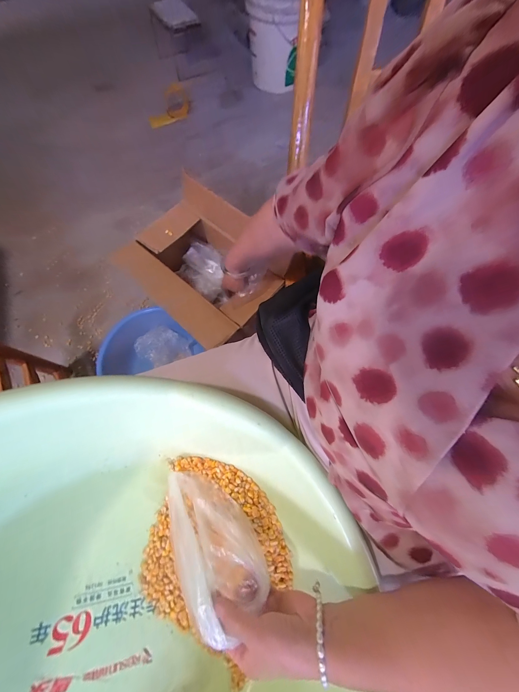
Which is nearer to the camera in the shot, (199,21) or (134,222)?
(134,222)

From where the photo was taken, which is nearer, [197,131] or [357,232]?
[357,232]

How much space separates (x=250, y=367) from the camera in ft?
1.227

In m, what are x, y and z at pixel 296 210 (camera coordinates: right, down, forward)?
(0.040, -0.148, 0.266)

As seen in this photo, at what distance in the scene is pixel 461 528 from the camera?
0.148m

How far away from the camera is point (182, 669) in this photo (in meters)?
0.334

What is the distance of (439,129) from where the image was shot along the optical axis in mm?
132

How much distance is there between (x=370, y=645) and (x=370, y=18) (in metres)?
0.867

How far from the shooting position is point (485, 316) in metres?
0.124

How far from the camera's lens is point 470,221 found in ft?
0.422

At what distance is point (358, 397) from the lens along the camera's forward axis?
18.6 cm

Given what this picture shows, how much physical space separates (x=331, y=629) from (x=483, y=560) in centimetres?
19.5

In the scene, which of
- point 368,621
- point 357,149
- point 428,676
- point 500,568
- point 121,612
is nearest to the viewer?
point 500,568

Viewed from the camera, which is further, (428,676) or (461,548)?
(428,676)

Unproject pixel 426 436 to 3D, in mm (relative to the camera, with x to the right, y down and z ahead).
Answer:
(101, 55, 148)

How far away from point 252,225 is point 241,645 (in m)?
0.546

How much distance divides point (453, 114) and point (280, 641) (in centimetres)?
42.9

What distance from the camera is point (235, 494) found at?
1.248 ft

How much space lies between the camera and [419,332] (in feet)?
0.494

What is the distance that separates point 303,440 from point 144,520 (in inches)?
11.19

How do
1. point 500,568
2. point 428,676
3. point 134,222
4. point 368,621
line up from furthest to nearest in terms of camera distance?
point 134,222
point 368,621
point 428,676
point 500,568

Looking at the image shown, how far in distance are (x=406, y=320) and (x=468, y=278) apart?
0.037 meters

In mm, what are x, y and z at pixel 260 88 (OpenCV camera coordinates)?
(9, -1469, 1388)
